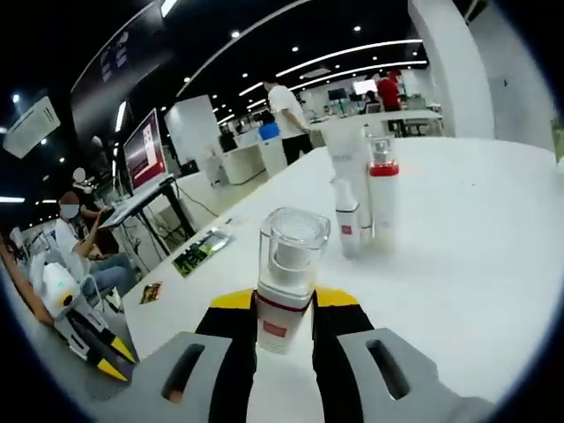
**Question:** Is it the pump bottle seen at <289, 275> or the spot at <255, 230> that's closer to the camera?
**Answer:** The pump bottle seen at <289, 275>

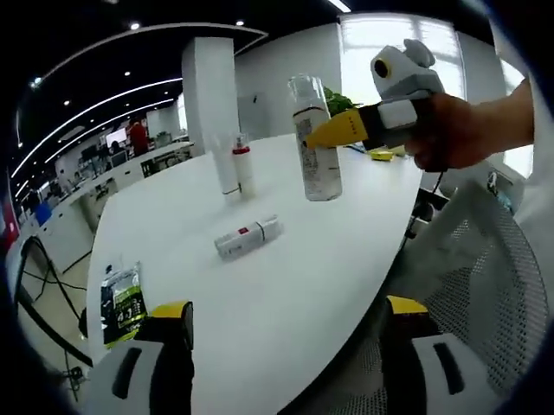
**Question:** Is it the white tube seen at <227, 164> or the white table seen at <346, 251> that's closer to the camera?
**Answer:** The white table

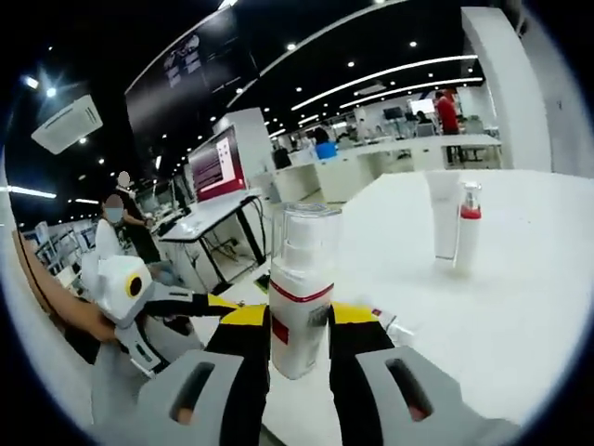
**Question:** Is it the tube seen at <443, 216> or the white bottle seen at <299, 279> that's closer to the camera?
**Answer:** The white bottle

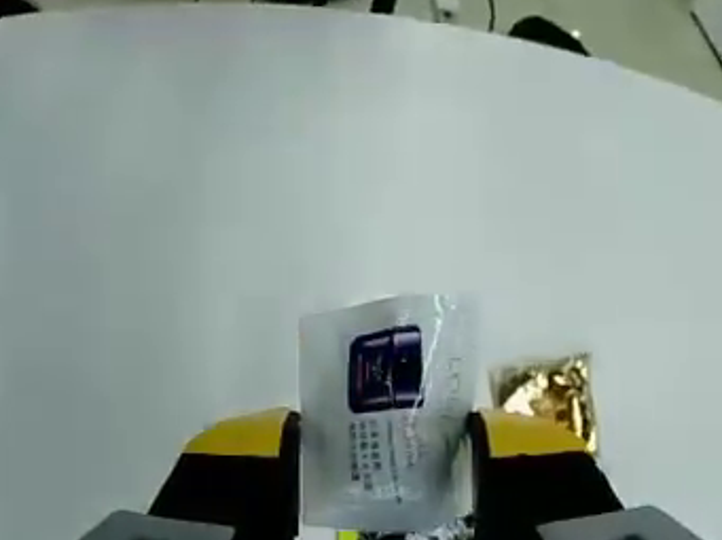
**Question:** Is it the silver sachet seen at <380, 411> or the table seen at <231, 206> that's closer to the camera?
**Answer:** The silver sachet

